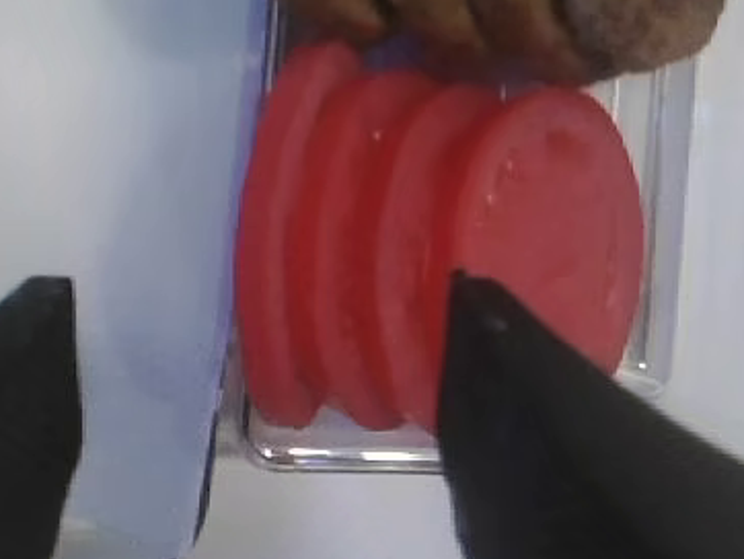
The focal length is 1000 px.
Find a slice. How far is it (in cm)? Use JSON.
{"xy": [317, 70], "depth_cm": 20.3}
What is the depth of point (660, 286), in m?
0.275
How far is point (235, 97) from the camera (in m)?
0.252
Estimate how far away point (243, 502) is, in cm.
25.6
